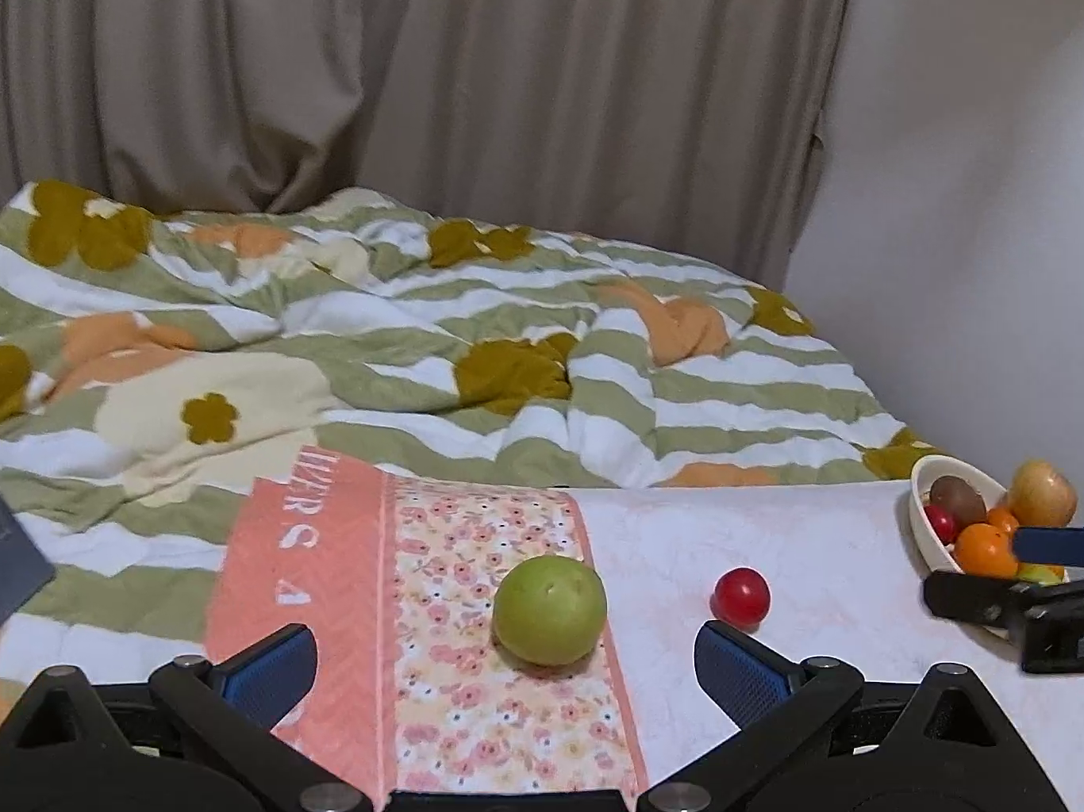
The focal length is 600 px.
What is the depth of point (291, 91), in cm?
90.0
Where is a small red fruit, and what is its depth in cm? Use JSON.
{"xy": [741, 598], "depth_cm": 29.6}
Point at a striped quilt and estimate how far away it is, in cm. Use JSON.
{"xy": [132, 365], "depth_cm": 61.4}
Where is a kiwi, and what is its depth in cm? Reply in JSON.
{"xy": [952, 494], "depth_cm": 37.4}
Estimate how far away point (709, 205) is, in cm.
135.0
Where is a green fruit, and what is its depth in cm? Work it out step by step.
Pixel: (551, 601)
Edge pixels: (493, 610), (606, 610)
Size in the image = 606 - 493 = 113 px
True size: about 5.1 cm
Depth = focal length * true size / size in the image = 600 * 5.1 / 113 = 27.1 cm
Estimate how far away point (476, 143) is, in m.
1.18
